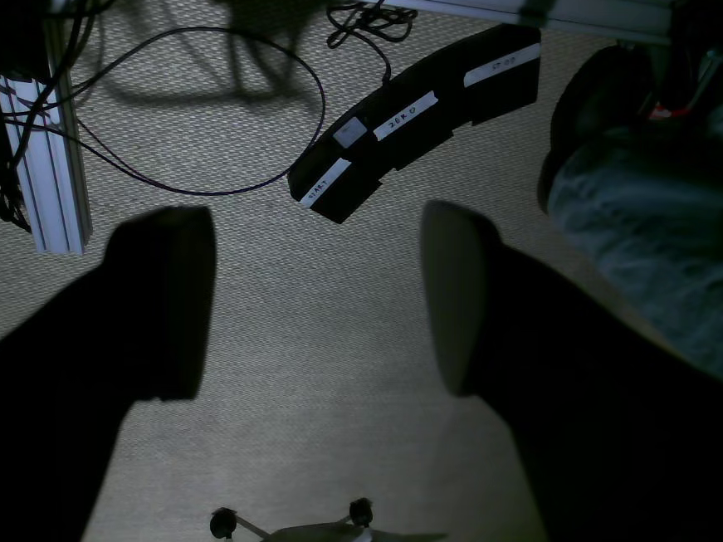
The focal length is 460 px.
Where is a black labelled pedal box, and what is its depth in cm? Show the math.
Position in the image: (418, 119)
Opposite edges: (292, 196), (540, 40)
Apparent span = sqrt((540 - 292)^2 + (196 - 40)^2) = 293 px
Physical span: about 43.2 cm
Depth = focal length * physical span / apparent span = 460 * 43.2 / 293 = 67.8 cm
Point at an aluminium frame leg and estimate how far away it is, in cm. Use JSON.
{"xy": [48, 169], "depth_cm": 64.3}
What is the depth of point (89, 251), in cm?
82.9
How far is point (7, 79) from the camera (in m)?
0.547
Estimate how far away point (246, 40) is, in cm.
66.1
